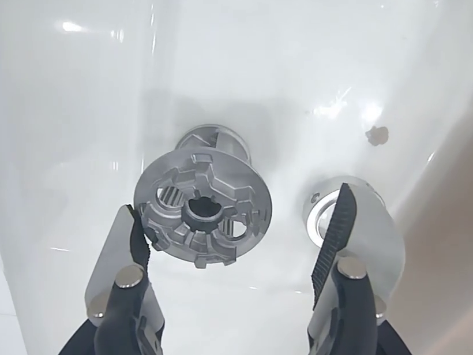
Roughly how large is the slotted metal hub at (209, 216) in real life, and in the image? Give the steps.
True size: about 5.5 cm
Edge pixels: (175, 147), (232, 262)
Apparent size = sqrt((232 - 175)^2 + (262 - 147)^2) = 128 px
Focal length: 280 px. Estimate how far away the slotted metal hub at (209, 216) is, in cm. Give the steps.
Distance from the camera = focal length * true size / apparent size = 280 * 5.5 / 128 = 12.0 cm
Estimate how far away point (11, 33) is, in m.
0.131
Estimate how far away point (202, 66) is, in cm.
14.4
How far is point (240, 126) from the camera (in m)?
0.161
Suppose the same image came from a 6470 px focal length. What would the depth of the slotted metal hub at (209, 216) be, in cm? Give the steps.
Distance from the camera = focal length * true size / apparent size = 6470 * 5.5 / 128 = 278.0 cm
